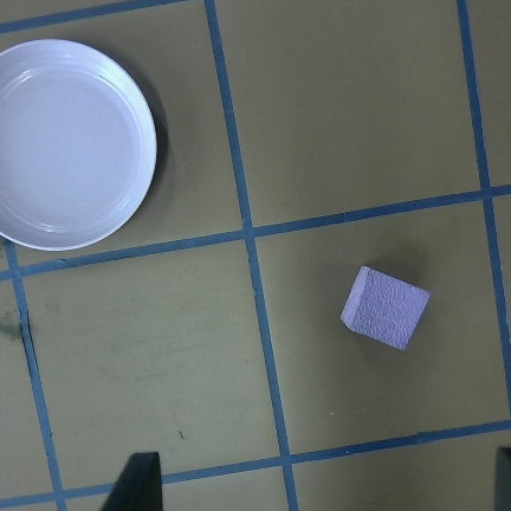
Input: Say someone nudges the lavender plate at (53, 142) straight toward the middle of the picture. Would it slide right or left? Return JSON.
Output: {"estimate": "right"}
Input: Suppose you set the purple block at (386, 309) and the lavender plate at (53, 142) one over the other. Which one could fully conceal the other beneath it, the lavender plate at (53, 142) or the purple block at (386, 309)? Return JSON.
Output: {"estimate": "the lavender plate"}
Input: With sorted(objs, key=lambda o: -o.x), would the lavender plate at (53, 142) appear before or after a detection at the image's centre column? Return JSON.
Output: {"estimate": "after"}
